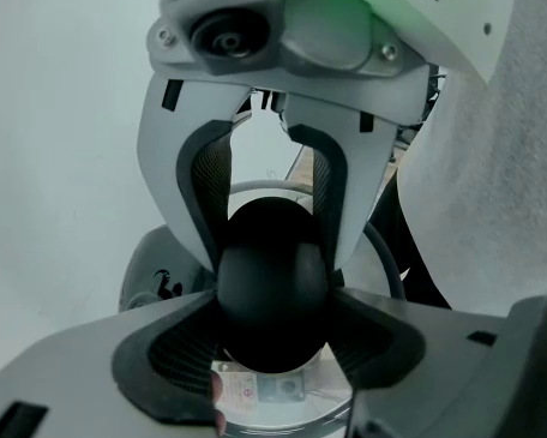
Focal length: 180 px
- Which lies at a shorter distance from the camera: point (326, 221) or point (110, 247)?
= point (326, 221)
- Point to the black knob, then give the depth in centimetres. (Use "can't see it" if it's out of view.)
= (270, 287), 8.2 centimeters
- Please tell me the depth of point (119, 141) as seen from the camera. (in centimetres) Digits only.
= 30.4
